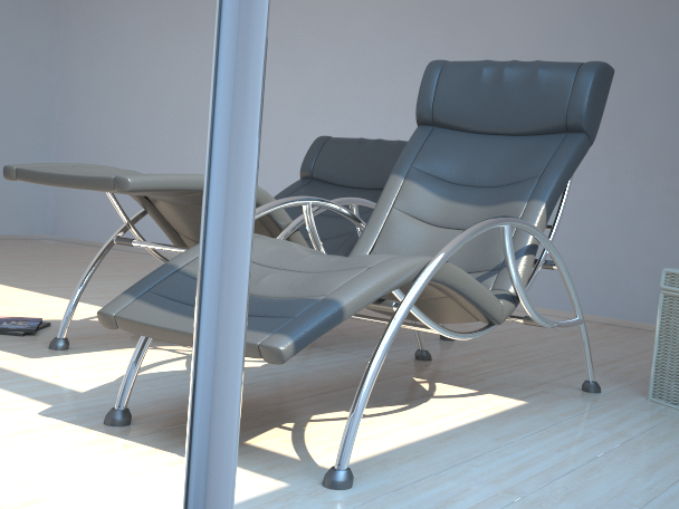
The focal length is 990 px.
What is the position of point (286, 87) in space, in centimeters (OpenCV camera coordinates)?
(-39, -123, 734)

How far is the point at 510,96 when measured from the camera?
3705mm

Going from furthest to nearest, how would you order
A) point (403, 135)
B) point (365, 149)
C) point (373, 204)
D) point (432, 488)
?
point (403, 135)
point (365, 149)
point (373, 204)
point (432, 488)

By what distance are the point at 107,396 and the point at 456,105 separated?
170cm

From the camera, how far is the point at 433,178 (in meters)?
3.70

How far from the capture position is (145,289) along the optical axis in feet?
8.81

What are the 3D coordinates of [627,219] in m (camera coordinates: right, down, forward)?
(1.73, -0.21, 5.88)

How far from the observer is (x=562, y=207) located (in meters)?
3.50

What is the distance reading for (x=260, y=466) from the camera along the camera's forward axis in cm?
251

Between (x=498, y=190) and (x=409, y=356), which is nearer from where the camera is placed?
(x=498, y=190)

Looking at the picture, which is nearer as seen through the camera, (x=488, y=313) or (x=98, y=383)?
(x=488, y=313)

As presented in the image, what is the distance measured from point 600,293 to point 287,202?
127 inches

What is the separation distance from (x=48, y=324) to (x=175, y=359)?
828mm

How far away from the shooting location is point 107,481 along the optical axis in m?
2.31

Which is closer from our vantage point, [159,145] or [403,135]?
[403,135]

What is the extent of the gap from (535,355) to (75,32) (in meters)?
5.66

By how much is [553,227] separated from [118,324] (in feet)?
5.31

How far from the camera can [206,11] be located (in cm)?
777

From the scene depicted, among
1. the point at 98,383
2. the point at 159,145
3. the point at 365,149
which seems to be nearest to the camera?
the point at 98,383

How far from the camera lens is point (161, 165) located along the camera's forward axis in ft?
26.5

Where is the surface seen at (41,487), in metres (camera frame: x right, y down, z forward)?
(-0.66, 0.52, 2.24)

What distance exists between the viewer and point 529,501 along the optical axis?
237 centimetres

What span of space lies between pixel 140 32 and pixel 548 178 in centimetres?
552
